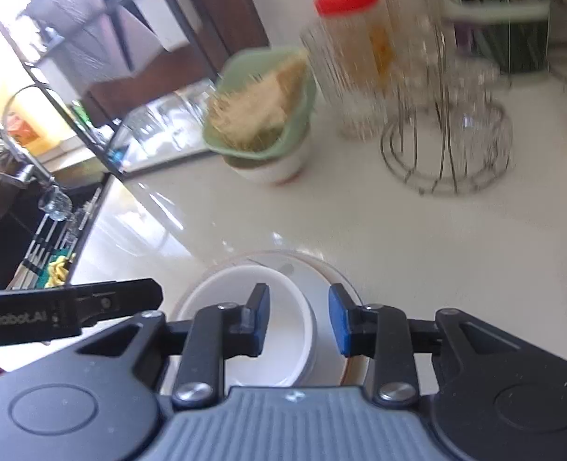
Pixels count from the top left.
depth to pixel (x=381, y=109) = 42.0 centimetres
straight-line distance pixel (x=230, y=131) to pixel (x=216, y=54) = 15.3 centimetres
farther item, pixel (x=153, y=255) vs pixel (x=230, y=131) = pixel (x=153, y=255)
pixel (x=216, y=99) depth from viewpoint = 41.4 centimetres
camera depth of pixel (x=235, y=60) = 40.5 centimetres
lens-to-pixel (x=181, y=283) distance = 42.2 centimetres
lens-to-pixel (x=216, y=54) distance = 45.2 centimetres
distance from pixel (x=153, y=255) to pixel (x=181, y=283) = 7.8 centimetres
